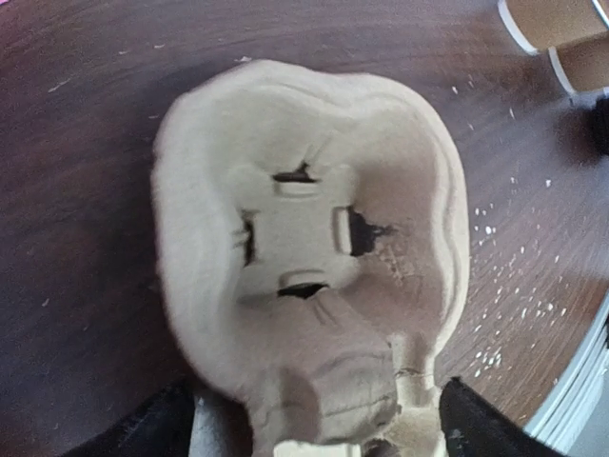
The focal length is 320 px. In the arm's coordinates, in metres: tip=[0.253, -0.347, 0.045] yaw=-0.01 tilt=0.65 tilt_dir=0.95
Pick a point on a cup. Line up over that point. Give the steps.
Cup: at (540, 24)
Spot straight below the gripper: (316, 401)
Error right in the picture: about 0.209 m
Error up in the picture: about 0.242 m
Picture right, in the arm's axes = (cos(yaw), sin(yaw)) = (cos(-0.01), sin(-0.01)) = (1.000, -0.010)
Picture up, in the arm's axes = (-sin(yaw), cos(yaw)) = (0.010, 1.000)
Move = error right * picture right + error up * picture up = 0.209 * (1.000, -0.010) + 0.242 * (0.010, 1.000) = (0.211, 0.240) m
Target = tip + move = (0.253, -0.347) + (0.211, 0.240) = (0.464, -0.107) m
Length of the move = sqrt(0.211^2 + 0.240^2) = 0.320 m
Already lined up (within 0.02 m)? 0.320 >= 0.02, so no
